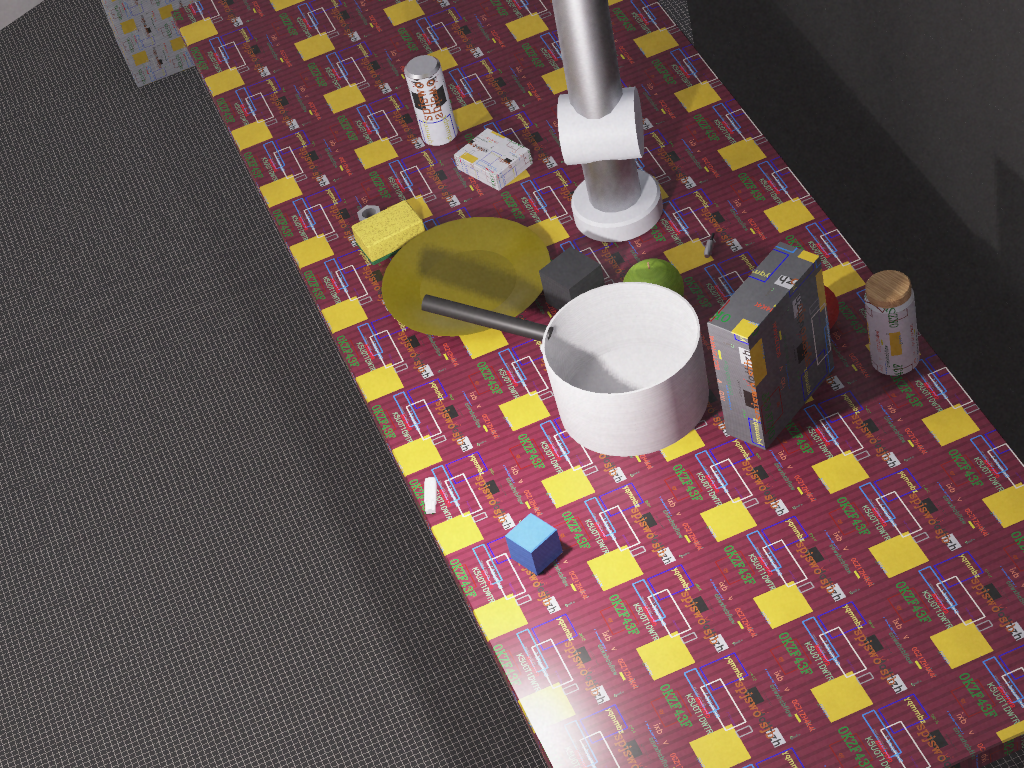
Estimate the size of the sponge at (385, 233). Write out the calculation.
Actual size ≈ 9.4 cm
Opposite edges: (359, 247), (419, 217)
Size in the image = sqrt((419 - 359)^2 + (247 - 217)^2) = 67 px
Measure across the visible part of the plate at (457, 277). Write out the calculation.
Actual size ≈ 23.5 cm
Opposite edges: (382, 295), (549, 257)
Size in the image = sqrt((549 - 382)^2 + (295 - 257)^2) = 171 px
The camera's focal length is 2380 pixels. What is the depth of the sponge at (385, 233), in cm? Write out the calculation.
Distance from the camera = focal length * actual size / size in the image = 2380 * 9.4 / 67 = 333.9 cm
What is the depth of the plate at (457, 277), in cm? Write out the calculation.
Distance from the camera = focal length * actual size / size in the image = 2380 * 23.5 / 171 = 327.1 cm
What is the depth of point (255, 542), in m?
4.006
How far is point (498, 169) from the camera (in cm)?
338.5
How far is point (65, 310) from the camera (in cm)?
451.1
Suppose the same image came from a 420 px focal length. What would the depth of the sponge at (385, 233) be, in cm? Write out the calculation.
Distance from the camera = focal length * actual size / size in the image = 420 * 9.4 / 67 = 58.9 cm
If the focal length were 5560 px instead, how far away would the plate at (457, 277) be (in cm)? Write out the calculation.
Distance from the camera = focal length * actual size / size in the image = 5560 * 23.5 / 171 = 764.1 cm
